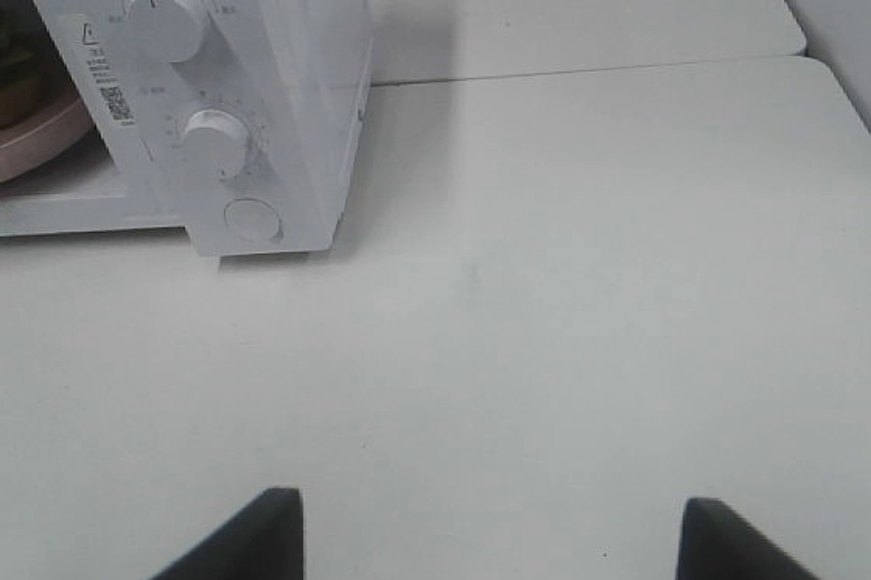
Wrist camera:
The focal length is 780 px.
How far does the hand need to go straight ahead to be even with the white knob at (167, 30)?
About 0.334 metres along the axis.
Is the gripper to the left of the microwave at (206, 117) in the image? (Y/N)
N
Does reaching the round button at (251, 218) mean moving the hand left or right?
Confirmed: left.
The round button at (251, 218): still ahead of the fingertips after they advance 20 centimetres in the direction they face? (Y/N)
Y
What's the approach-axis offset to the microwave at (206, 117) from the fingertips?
Roughly 0.367 metres.
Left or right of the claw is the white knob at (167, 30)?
Left!
